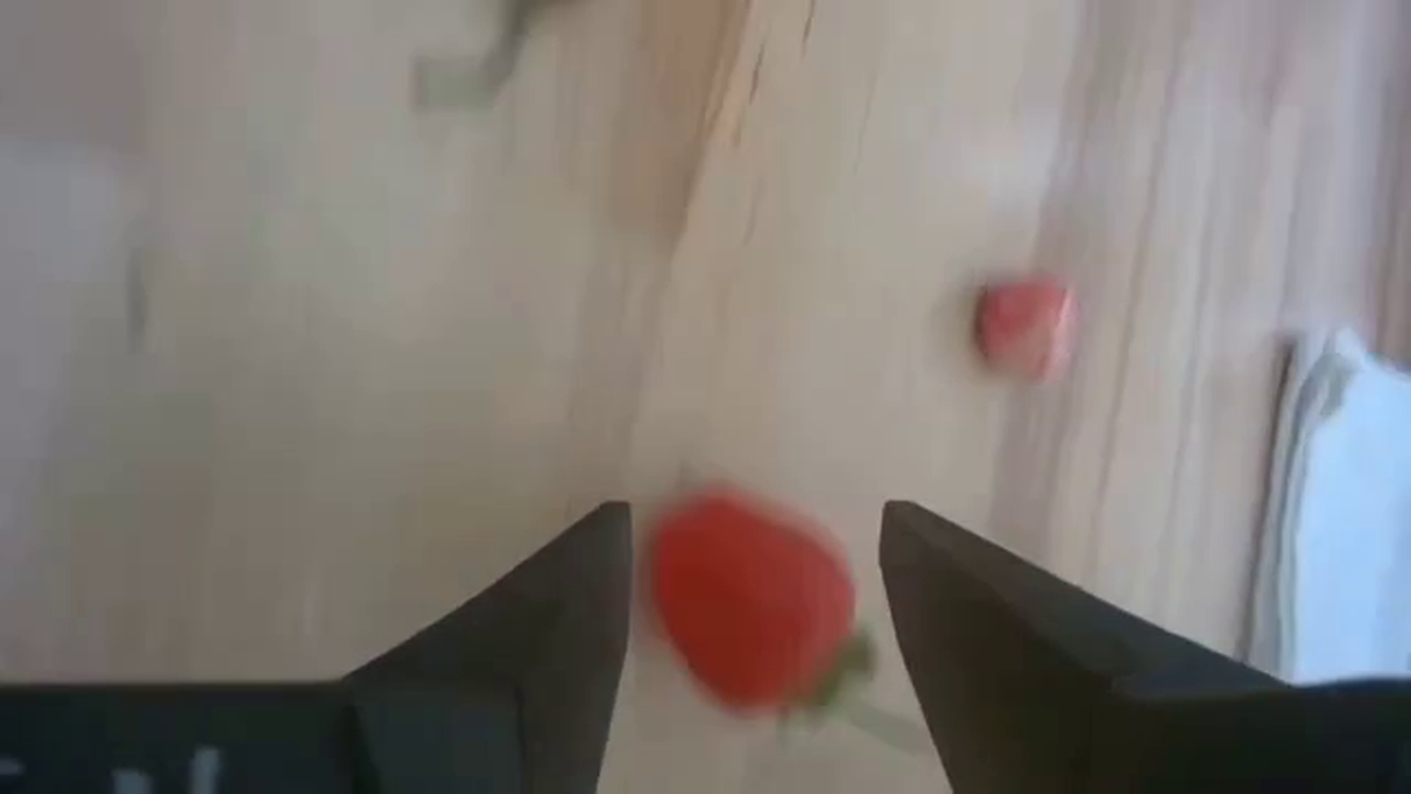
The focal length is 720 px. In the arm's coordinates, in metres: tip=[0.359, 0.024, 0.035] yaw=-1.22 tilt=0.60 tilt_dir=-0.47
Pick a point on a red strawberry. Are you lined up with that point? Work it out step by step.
Red strawberry: at (750, 601)
Going straight down, the gripper lands at: (648, 497)
Gap right in the image ≈ 0.012 m
Gap up in the image ≈ -0.018 m
Image right, in the arm's axes = (cos(yaw), sin(yaw)) = (cos(-1.22), sin(-1.22)) = (0.344, -0.939)
Image up, in the arm's axes = (-sin(yaw), cos(yaw)) = (0.939, 0.344)
Move = gap right · image right + gap up · image up = 0.012 · (0.344, -0.939) + (-0.018) · (0.939, 0.344) = (-0.013, -0.017) m
Goal = tip + move = (0.359, 0.024) + (-0.013, -0.017) = (0.346, 0.007) m
Length of the move = √((-0.013)² + (-0.017)²) = 0.021 m
Lined up (within 0.02 m)? 0.021 ≥ 0.02, so no
